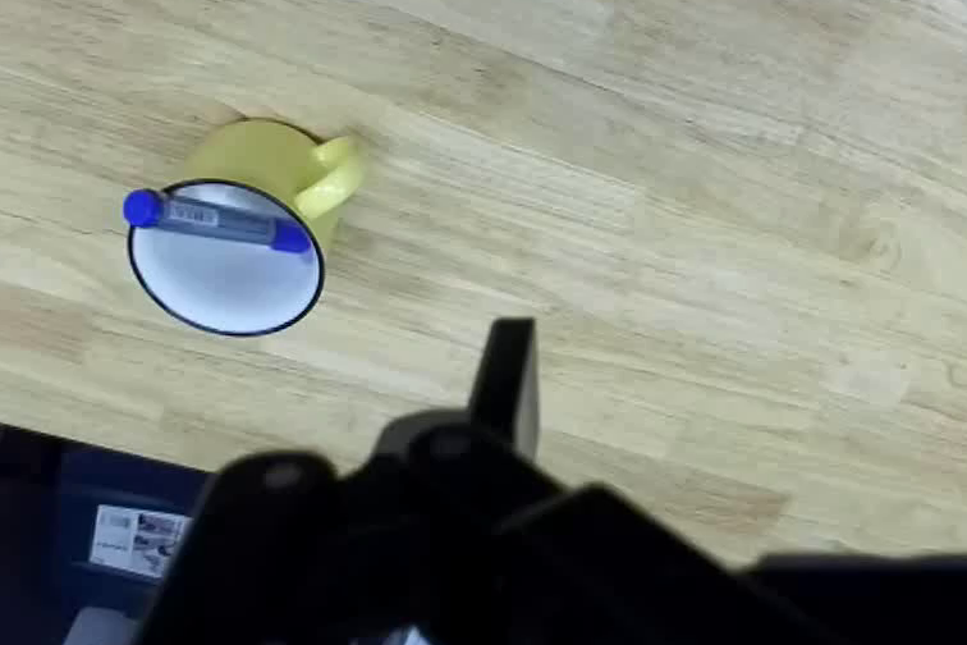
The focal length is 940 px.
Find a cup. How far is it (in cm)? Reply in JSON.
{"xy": [235, 287], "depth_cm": 49.0}
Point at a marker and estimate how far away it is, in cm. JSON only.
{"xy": [156, 210], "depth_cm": 43.7}
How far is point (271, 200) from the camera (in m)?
0.457
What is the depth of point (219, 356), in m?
0.621
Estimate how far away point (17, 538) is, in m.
1.108
